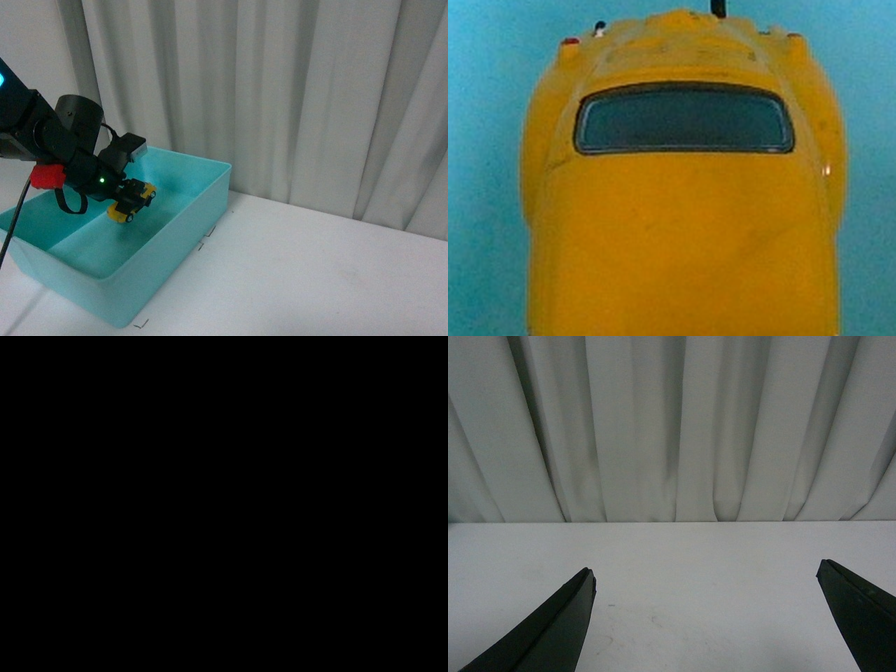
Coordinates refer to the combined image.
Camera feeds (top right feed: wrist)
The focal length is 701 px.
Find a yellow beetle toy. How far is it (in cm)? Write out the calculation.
Position in the image: (683, 306)
Opposite edges: (527, 315), (838, 318)
Size in the image = sqrt((838 - 527)**2 + (318 - 315)**2) = 311 px
Real size ~ 3.5 cm
Depth = focal length * real size / size in the image = 701 * 3.5 / 311 = 7.9 cm
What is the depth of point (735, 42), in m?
0.093
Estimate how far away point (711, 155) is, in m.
0.080
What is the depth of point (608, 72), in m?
0.089
